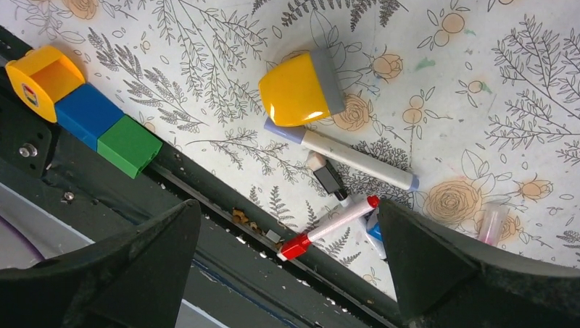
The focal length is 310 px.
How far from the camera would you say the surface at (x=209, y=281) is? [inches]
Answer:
12.9
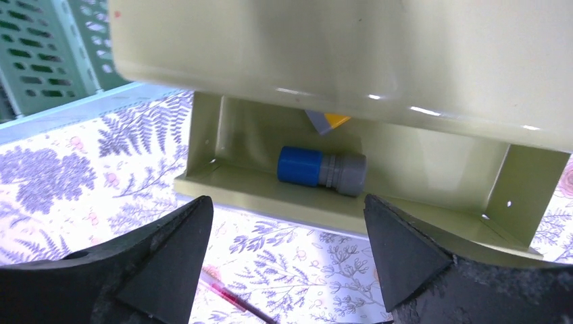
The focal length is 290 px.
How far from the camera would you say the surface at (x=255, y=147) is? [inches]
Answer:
9.7
